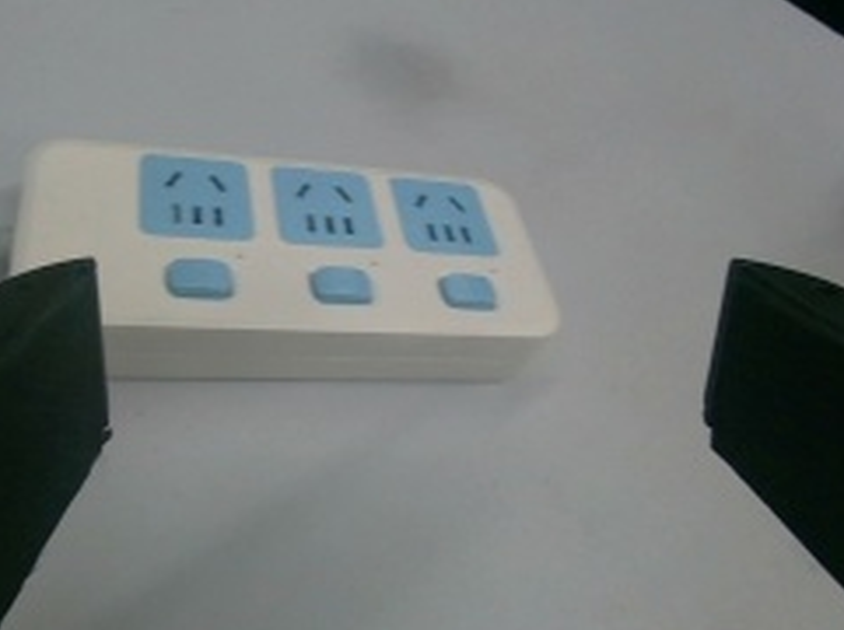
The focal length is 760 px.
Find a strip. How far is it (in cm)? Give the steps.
Pixel: (288, 260)
Endpoints: (11, 254), (546, 285)
Size in the image = √((546 - 11)² + (285 - 254)²) = 536 px
Physical size ≈ 16.5 cm
Depth = focal length × physical size / size in the image = 760 × 16.5 / 536 = 23.4 cm
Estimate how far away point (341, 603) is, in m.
0.198
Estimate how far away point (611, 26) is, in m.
0.459
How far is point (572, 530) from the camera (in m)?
0.231
